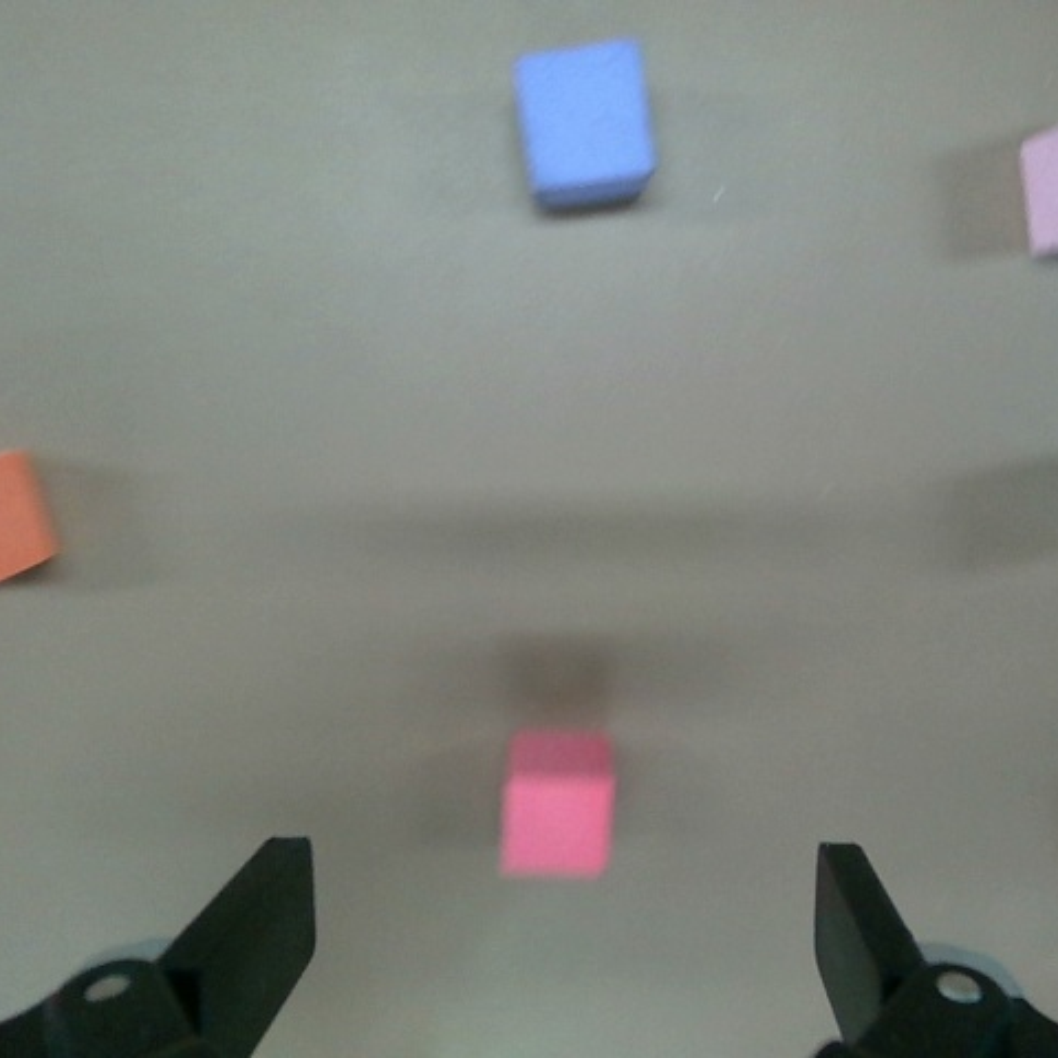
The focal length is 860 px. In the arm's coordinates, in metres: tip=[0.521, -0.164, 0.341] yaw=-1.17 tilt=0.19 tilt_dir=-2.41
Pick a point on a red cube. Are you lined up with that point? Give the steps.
Red cube: at (558, 801)
Going straight down, the gripper lands at: (566, 489)
Gap right in the picture ≈ -0.012 m
Gap up in the picture ≈ -0.166 m
Picture right, in the arm's axes = (cos(yaw), sin(yaw)) = (cos(-1.17), sin(-1.17)) = (0.390, -0.921)
Picture up, in the arm's axes = (-sin(yaw), cos(yaw)) = (0.921, 0.390)
Move = gap right × picture right + gap up × picture up = -0.012 × (0.390, -0.921) + (-0.166) × (0.921, 0.390) = (-0.158, -0.054) m
Target = tip + move = (0.521, -0.164) + (-0.158, -0.054) = (0.363, -0.218) m
Distance to move = √((-0.158)² + (-0.054)²) = 0.167 m
Lined up (within 0.02 m)? 0.167 ≥ 0.02, so no
